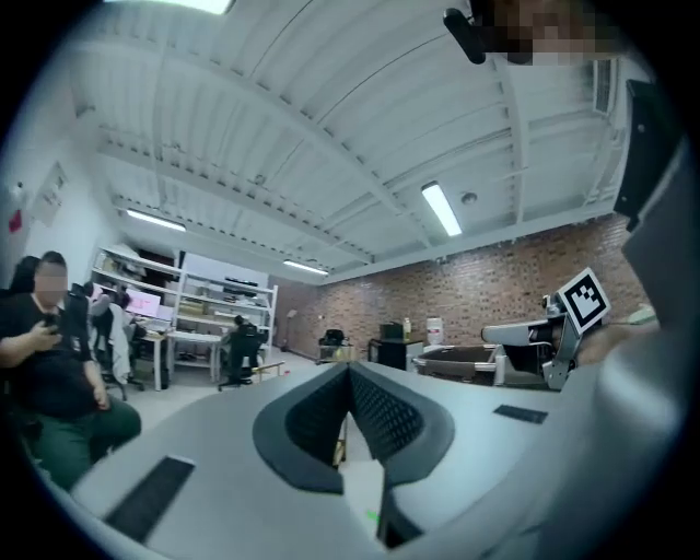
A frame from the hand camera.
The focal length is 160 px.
What's the distance to the spot at (230, 360) from the camera position in feet?
=> It's roughly 7.9 ft from the lens.
What's the distance to the spot at (208, 294) from the camera position in feet?
=> It's roughly 11.6 ft from the lens.
What's the distance to the spot at (362, 294) from the camera position in feet?
=> It's roughly 16.9 ft from the lens.
What's the distance to the spot at (311, 326) from the camera position in feet?
=> It's roughly 22.7 ft from the lens.
What's the distance to the spot at (351, 181) from the camera position in feet?
=> It's roughly 7.8 ft from the lens.
